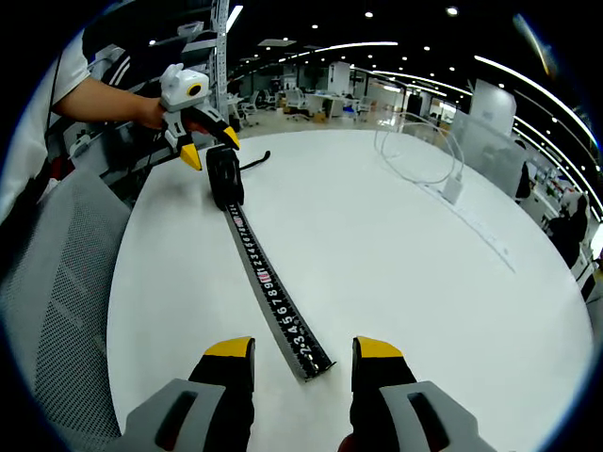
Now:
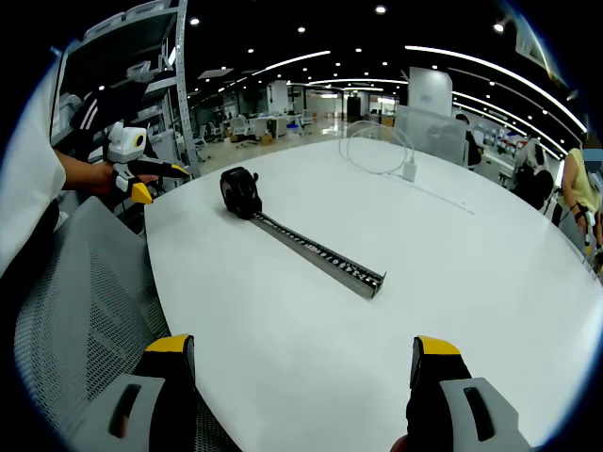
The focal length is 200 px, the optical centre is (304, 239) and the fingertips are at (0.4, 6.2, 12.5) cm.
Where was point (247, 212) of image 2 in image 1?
[223, 201]
